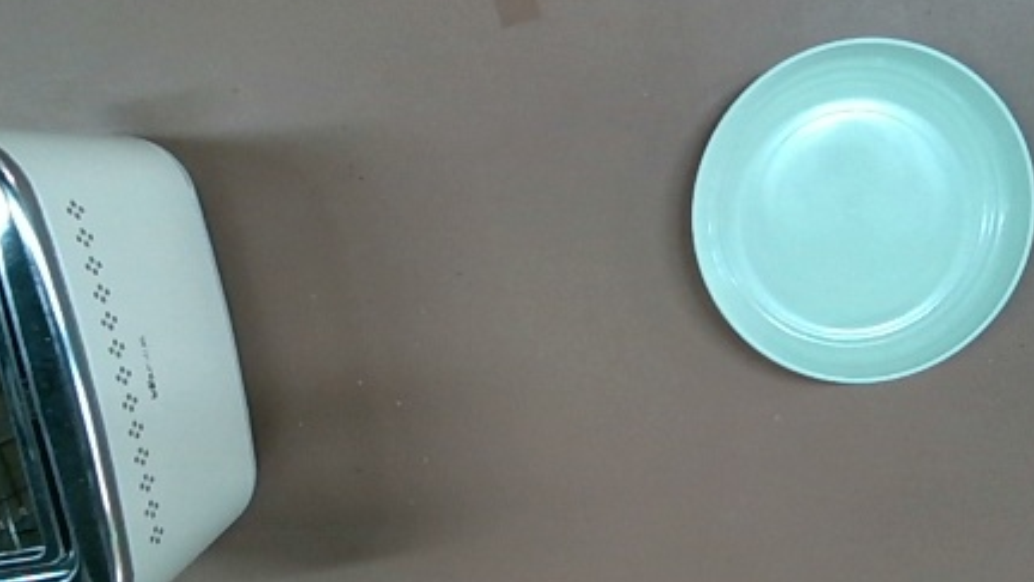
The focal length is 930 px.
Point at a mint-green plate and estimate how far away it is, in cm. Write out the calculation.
Position in the image: (867, 176)
Opposite edges: (864, 39), (864, 382)
Size in the image = 382 - 39 = 343 px
Physical size: about 19.9 cm
Depth = focal length * physical size / size in the image = 930 * 19.9 / 343 = 54.0 cm
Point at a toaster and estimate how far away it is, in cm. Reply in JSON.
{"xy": [27, 437], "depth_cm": 40.0}
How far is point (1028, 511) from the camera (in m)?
0.58
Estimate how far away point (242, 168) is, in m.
0.56
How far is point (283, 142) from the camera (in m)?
0.56
